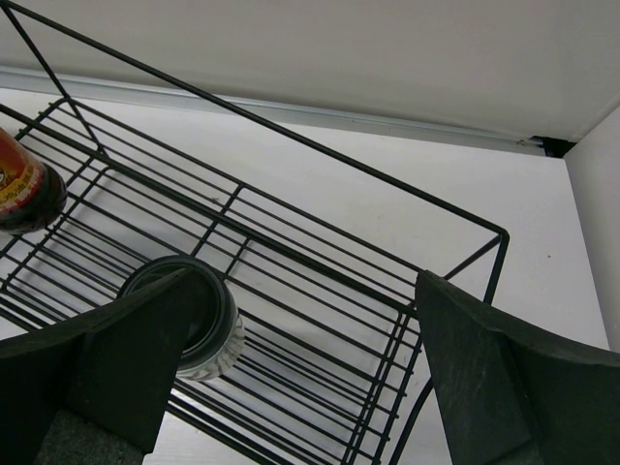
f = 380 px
<question>Depth reading at point x=408, y=294? [cm] Tell me briefly.</question>
<answer>Somewhere near 48.2 cm.</answer>
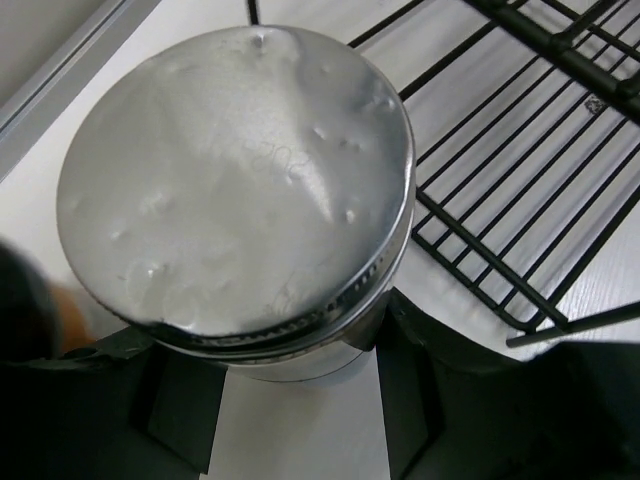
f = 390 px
<question>Depth reading at point x=611, y=155? [cm] Tell me briefly.</question>
<answer>Somewhere near 24.5 cm.</answer>
